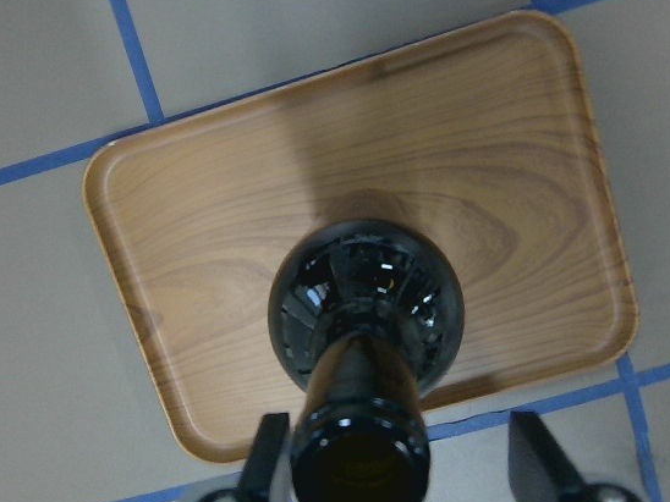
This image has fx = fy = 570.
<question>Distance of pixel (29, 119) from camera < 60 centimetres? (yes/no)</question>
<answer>Yes</answer>
